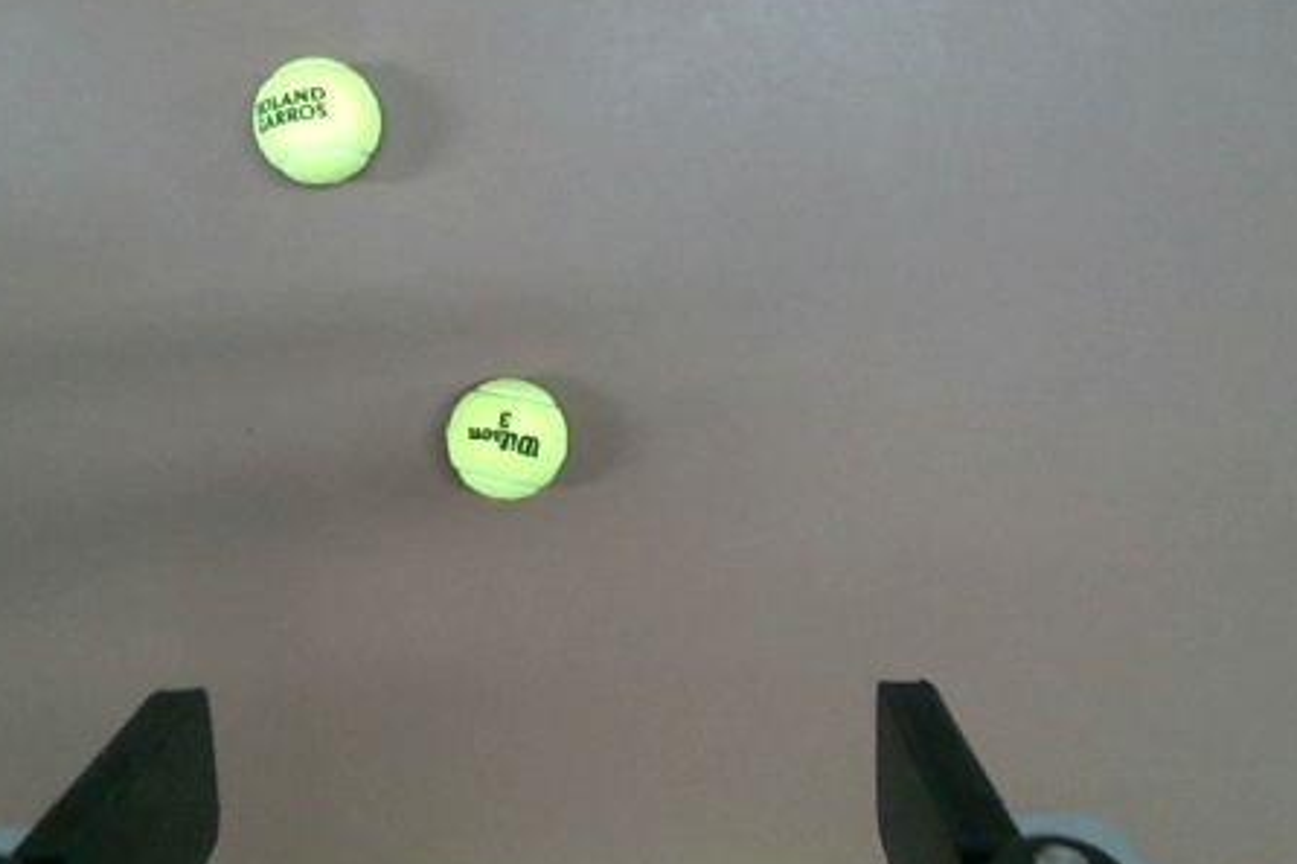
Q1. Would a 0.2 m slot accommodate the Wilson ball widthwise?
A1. Yes

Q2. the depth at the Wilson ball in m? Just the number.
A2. 0.619

